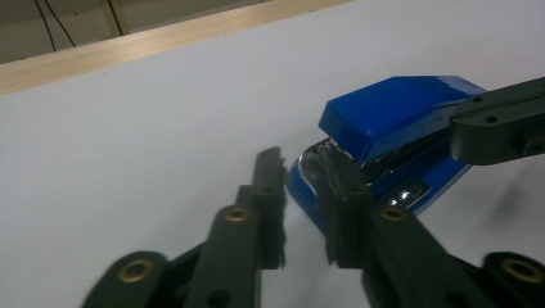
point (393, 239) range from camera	6.1 cm
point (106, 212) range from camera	13.5 cm
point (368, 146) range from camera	9.3 cm
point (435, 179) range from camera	14.0 cm
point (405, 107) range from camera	10.7 cm
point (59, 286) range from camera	11.2 cm
